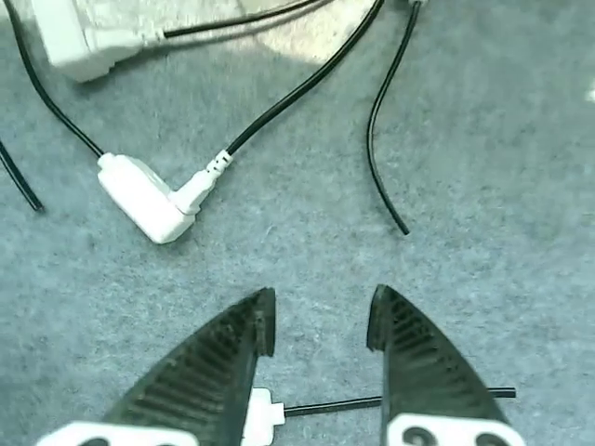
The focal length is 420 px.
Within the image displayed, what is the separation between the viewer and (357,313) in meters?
0.244

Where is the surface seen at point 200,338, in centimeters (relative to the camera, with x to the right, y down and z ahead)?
(-2.7, 2.8, 10.4)

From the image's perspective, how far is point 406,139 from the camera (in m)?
0.236

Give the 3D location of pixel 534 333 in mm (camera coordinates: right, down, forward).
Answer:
(129, 62, 240)

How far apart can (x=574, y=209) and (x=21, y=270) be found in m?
0.322

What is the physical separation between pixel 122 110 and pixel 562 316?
27.7 cm

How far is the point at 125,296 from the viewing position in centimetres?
25.1

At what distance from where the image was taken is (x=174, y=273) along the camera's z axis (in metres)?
0.248

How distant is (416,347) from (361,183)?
0.147 metres

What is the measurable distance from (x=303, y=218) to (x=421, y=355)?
15.0 cm

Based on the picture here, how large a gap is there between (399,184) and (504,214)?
61mm

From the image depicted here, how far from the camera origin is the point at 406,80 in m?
0.233

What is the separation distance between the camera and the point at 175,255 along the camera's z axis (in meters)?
0.247

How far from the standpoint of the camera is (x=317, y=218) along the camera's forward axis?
0.792 feet

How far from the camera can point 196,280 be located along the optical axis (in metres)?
0.248

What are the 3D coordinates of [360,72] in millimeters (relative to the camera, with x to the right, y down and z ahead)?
(29, -85, 234)

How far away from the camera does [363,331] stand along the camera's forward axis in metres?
0.245

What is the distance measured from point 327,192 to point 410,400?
16.5 cm
